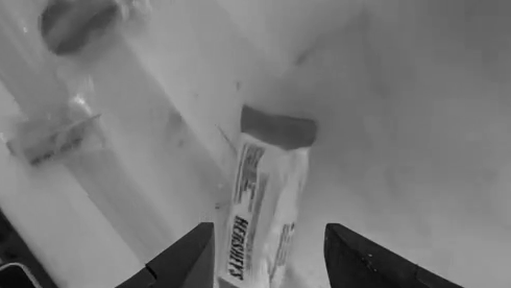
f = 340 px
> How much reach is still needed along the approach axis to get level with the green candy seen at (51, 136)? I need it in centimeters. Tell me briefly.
It's 8.4 centimeters.
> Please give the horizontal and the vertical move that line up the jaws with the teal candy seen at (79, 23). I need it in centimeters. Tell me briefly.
That's 9.0 centimeters to the left and 7.1 centimeters up.
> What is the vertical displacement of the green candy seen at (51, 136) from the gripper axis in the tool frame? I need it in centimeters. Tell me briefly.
The green candy seen at (51, 136) is 1.6 centimeters up.
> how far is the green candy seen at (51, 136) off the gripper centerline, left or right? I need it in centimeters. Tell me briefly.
I'd say 11.6 centimeters to the left.
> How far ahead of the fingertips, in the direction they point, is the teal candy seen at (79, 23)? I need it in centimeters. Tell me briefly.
About 8.2 centimeters, forward only.
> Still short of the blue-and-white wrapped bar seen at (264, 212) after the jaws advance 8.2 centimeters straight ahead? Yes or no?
No.
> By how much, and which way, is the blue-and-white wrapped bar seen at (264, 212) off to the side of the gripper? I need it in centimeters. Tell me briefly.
It comes to 0.3 centimeters to the left.
